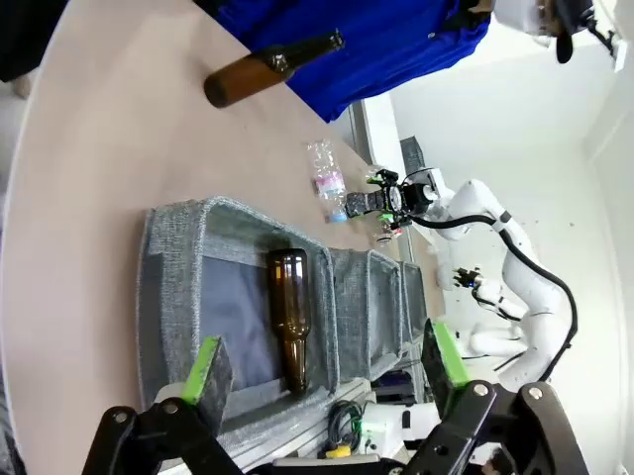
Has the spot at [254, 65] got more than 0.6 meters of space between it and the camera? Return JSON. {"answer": false}
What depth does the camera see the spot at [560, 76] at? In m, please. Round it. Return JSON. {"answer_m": 1.7}
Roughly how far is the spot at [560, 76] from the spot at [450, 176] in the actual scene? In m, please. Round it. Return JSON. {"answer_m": 1.5}
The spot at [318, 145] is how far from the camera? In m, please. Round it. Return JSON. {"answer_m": 0.7}
